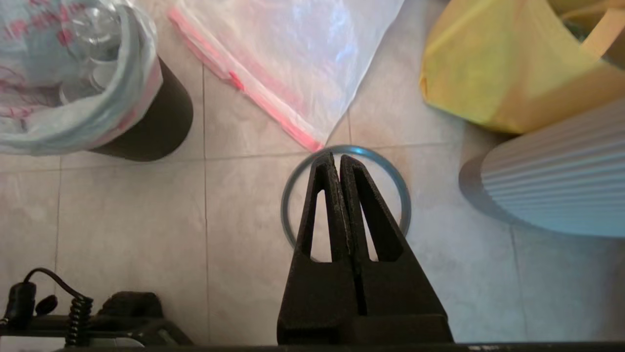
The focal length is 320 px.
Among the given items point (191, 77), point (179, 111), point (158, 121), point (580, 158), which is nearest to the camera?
point (580, 158)

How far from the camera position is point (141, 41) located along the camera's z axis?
42.0 cm

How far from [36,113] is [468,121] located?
2.373ft

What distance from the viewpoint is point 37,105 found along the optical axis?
45.8 cm

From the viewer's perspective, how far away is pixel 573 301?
0.599m

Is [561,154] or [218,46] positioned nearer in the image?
[561,154]

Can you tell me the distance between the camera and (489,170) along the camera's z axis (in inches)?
20.11

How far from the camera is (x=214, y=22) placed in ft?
2.108

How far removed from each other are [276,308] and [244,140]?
1.125 ft

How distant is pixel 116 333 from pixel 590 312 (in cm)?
81.9

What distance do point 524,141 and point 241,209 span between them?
0.507 metres

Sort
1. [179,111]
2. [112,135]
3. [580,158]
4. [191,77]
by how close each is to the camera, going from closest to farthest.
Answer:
[580,158]
[112,135]
[179,111]
[191,77]

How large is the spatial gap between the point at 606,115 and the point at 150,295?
0.711 m

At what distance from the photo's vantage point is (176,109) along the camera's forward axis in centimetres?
57.9

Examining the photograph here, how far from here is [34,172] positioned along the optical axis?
63.6 centimetres

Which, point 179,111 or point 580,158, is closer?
point 580,158

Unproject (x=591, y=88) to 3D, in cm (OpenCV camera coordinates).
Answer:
(31.8, -10.2, 34.7)

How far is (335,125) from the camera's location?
2.084 ft

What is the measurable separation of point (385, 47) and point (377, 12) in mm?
88

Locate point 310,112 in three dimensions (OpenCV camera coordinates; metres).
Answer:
(-0.007, -0.133, 0.636)

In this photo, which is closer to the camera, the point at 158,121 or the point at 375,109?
the point at 158,121

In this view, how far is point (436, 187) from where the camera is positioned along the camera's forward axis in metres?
0.627

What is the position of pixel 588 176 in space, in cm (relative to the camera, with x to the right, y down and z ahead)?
(30.5, -0.1, 33.7)
